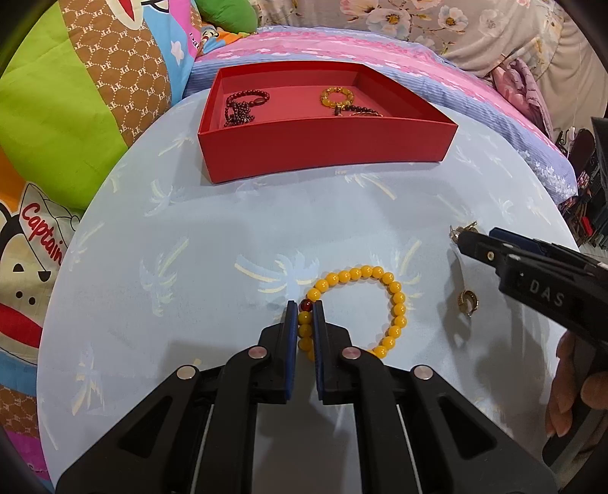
How far is pixel <279, 106> from me, looking through this camera? (in millimetres) Spell it out. -> two hundred seventy millimetres
Let me know whether pixel <307, 197> is farther from the camera than 300 millimetres. (Y/N) -> N
ok so pixel <421, 171> and pixel <202, 359>, which one is further away from the camera in this shot -> pixel <421, 171>
Tell me the distance from the camera to pixel <182, 164>. (in millimetres) Spell it out. -> one hundred ninety-six millimetres
Find the depth of pixel <323, 301>. (in millimetres) Spell it out. -> one hundred thirty-one millimetres
